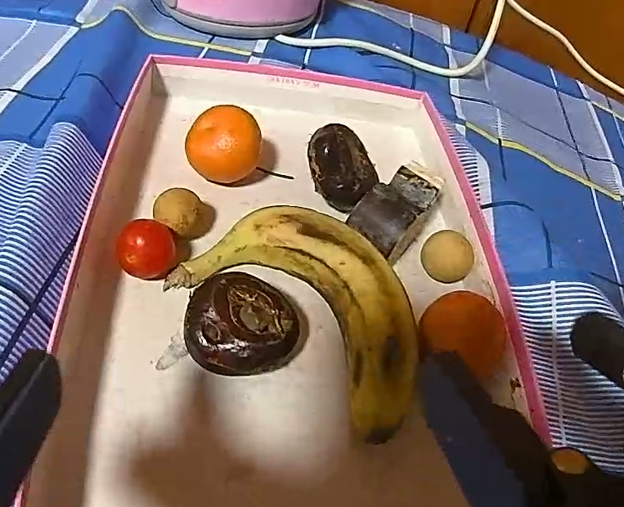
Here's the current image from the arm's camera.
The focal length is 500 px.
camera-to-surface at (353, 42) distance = 39 centimetres.
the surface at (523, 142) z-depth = 38 centimetres.
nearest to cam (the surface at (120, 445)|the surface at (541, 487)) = The surface at (541, 487).
